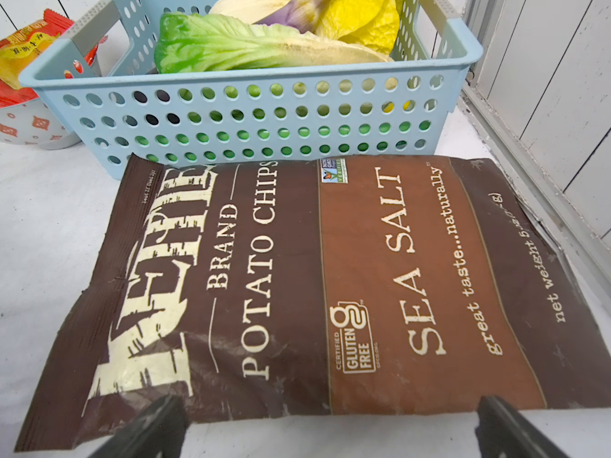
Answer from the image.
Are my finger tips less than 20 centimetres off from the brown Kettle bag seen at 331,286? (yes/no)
Yes.
